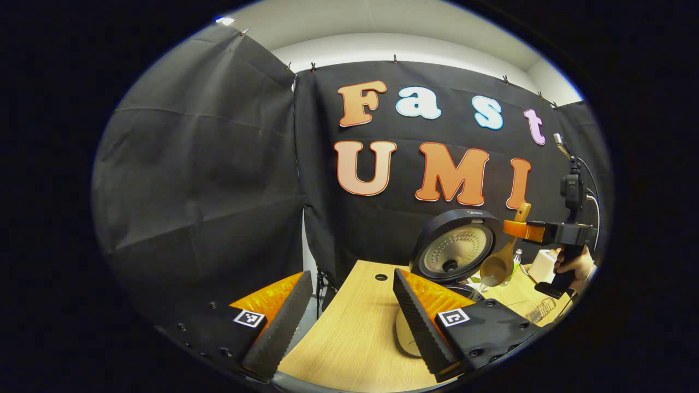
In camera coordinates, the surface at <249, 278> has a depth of 0.593 metres.
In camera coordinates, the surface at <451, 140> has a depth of 0.721 metres.
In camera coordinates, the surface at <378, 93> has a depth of 0.803 metres.
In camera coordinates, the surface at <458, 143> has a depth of 0.710 metres.
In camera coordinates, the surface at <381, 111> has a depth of 0.811 metres.
